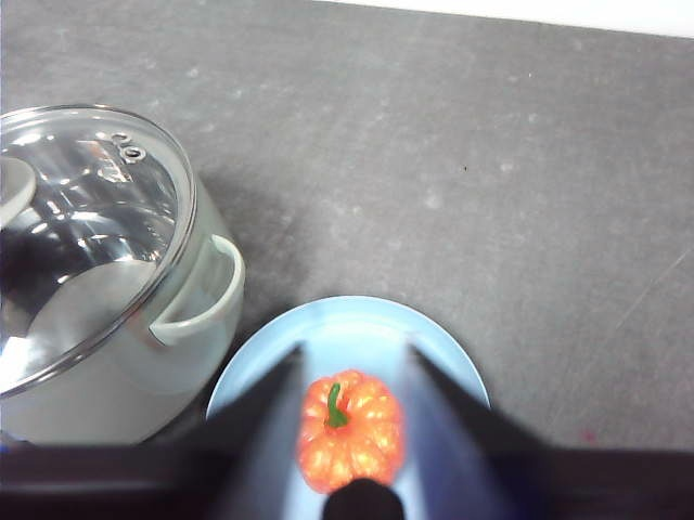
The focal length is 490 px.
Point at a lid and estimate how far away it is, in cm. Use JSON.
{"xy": [100, 228], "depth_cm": 41.9}
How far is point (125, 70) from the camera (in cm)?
64.5
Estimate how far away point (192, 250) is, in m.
0.302
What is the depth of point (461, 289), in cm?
42.2
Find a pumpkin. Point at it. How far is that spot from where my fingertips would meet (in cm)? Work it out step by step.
Where the fingertips would meet: pixel (355, 352), depth ≈ 13.4 cm
Pumpkin: pixel (350, 433), depth ≈ 30.2 cm
Ahead = object depth - fingertip depth = 30.2 - 13.4 = 16.8 cm
Right of the fingertips ≈ -0.3 cm
Down from the fingertips ≈ 8.3 cm
Total distance = √(ahead² + right² + down²) = √(16.8² + (-0.3)² + 8.3²) = 18.7 cm
